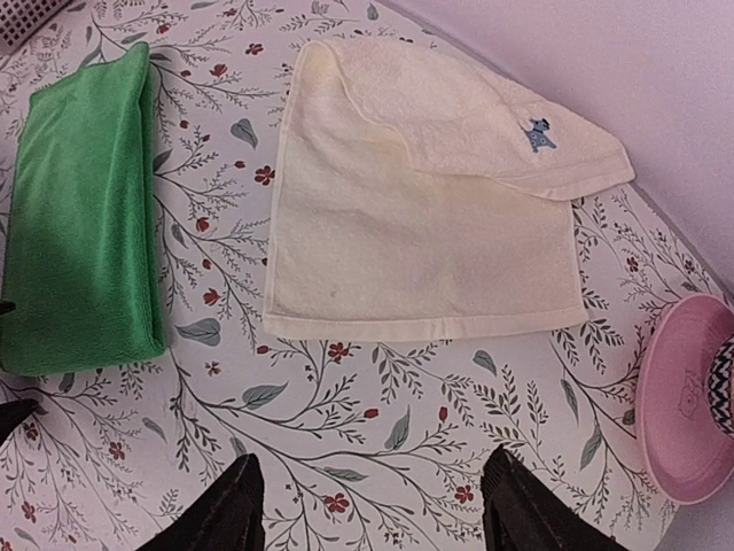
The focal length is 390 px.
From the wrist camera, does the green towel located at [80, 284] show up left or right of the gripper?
Left
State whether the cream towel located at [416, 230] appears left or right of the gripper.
Right
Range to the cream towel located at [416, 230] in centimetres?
Roughly 28cm
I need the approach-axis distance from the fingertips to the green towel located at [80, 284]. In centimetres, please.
Roughly 15cm
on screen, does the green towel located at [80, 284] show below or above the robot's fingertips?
Above
